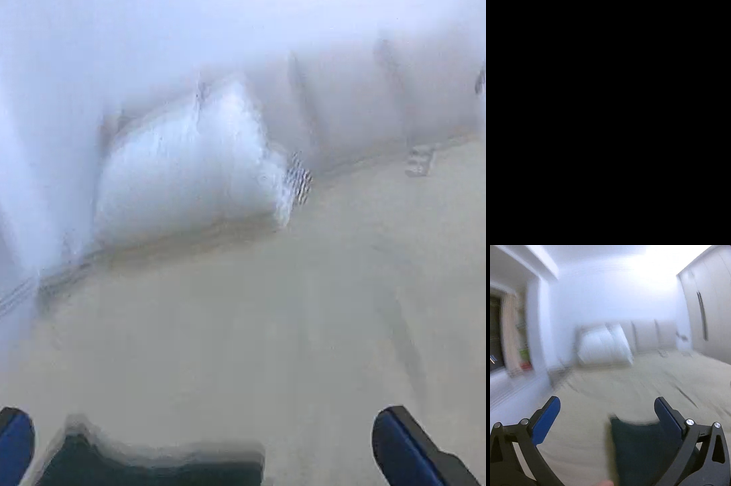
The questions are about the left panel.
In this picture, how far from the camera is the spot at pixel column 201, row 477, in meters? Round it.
about 0.3 m
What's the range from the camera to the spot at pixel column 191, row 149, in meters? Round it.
about 1.2 m
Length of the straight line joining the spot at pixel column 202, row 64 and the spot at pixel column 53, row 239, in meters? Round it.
about 1.1 m
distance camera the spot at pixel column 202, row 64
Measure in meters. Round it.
about 1.8 m
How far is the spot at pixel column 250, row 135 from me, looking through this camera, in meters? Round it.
about 1.3 m
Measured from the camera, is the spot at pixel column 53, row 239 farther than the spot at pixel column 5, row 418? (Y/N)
Y
